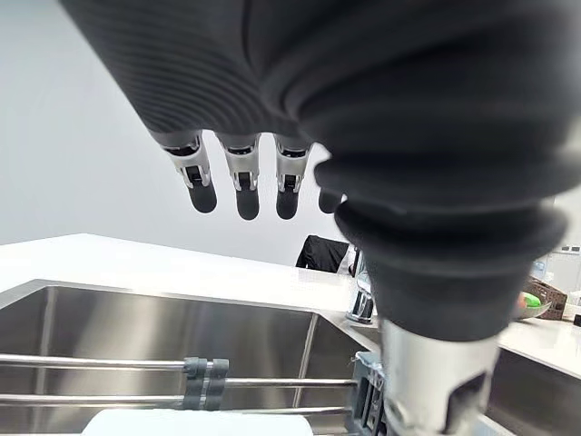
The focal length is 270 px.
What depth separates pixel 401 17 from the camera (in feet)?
0.128

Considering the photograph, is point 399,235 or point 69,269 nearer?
point 399,235

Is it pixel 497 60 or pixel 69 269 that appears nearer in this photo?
pixel 497 60

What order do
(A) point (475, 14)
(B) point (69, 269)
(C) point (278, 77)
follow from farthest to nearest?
(B) point (69, 269) → (C) point (278, 77) → (A) point (475, 14)

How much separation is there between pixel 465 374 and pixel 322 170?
0.062m

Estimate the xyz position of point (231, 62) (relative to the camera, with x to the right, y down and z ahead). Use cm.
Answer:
(-1.6, -3.8, 6.5)

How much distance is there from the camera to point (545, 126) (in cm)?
4.6

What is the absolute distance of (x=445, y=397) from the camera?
7.0 centimetres

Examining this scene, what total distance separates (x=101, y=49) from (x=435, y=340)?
106 mm

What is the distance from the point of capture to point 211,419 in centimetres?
9.5

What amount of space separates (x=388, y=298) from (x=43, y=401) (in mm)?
178

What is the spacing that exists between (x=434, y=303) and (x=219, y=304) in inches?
14.34

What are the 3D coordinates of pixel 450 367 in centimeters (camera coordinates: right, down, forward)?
(3.8, 3.5, 6.8)

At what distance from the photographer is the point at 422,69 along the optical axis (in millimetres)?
43

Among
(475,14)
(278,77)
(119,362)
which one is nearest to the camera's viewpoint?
(475,14)

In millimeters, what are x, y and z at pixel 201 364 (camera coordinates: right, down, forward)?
(-58, 83, 164)

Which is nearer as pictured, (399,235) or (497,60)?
(497,60)

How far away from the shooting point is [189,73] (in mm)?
69

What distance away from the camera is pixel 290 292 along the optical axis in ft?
2.123

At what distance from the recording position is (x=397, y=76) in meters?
0.045

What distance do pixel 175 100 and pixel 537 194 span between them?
0.089m

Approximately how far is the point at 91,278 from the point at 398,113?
791mm

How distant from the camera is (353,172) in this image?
60 mm
